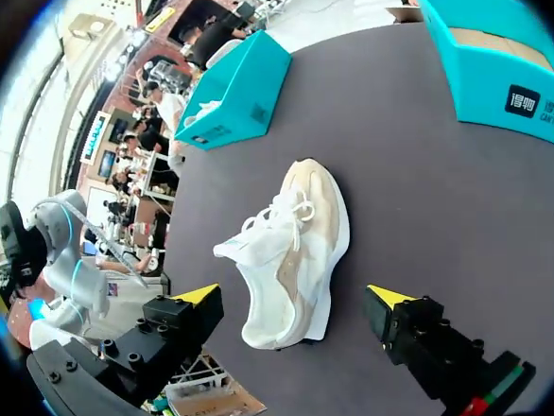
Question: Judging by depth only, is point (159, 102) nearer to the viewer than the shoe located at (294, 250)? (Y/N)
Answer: N.

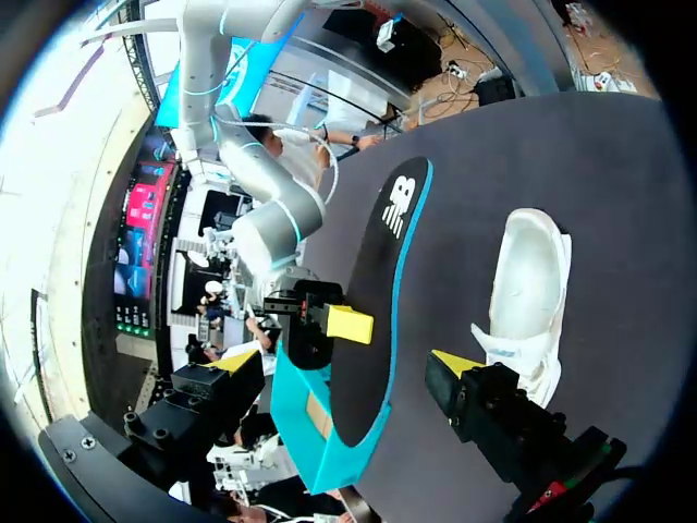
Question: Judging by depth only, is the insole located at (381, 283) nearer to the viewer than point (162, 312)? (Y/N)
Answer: Y.

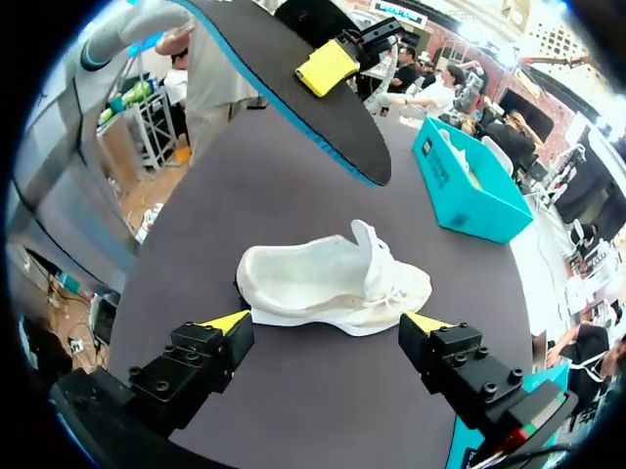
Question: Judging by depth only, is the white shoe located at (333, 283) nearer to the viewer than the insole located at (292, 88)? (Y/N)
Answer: N.

